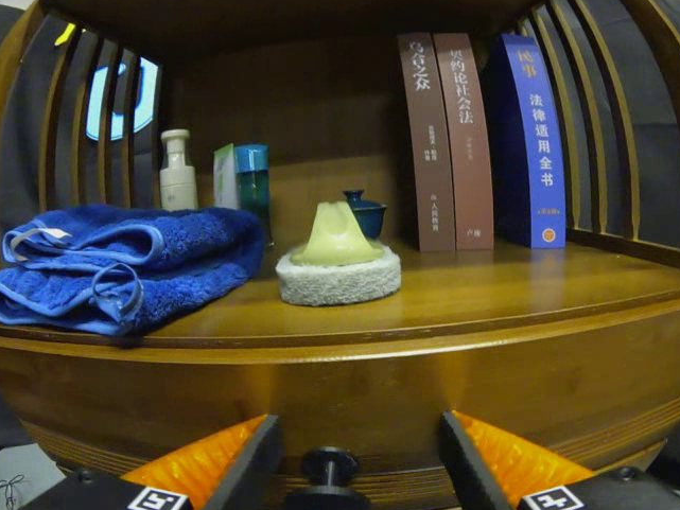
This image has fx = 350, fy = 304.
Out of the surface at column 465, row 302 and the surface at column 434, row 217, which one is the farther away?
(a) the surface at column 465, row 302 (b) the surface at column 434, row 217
b
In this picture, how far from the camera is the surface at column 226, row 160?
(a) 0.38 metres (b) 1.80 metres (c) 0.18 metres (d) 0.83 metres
a
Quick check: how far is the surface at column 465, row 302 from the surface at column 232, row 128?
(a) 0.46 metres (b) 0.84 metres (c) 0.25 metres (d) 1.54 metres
a
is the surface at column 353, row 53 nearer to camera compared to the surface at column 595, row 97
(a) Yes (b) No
b
